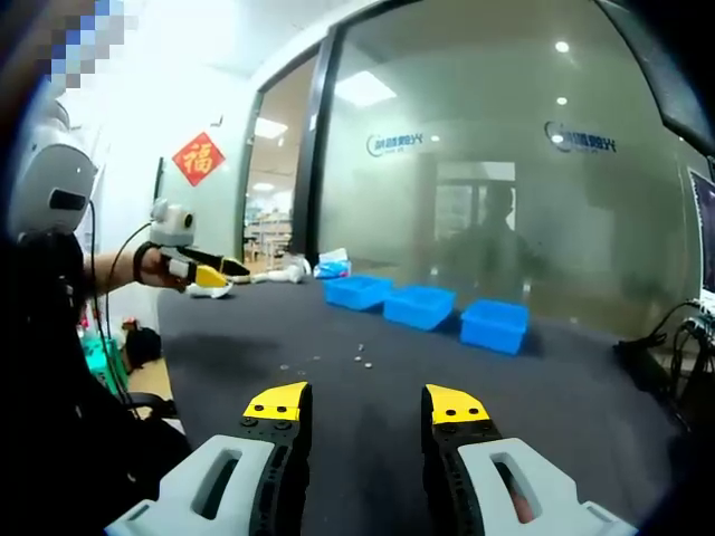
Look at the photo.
Q: How far does point [358, 154] lie from the point of view of this shot in mm? Reply in plain English.
A: 868 mm or so.
Q: Which one is deeper in the image, point [432, 199] or point [296, 221]? Reply in plain English.
A: Point [296, 221] is the more distant one.
Q: Pick the farther one: point [530, 175] or point [362, 199]. Reply in plain English.
A: Point [362, 199] is further.
Q: Tell me how far into the scene point [397, 471] sits, measured from the camera. Answer in mm. Reply in plain English.
A: It's roughly 136 mm from the lens.
Q: Work out how far point [280, 131] is from the camera's viewpoint. Answer in mm. Reply in plain English.
A: Approximately 1338 mm.
Q: Find the real distance, not the image one, between point [432, 199] and point [530, 175]. Answer in mm. Reply in plain English.
A: I'd say 317 mm.
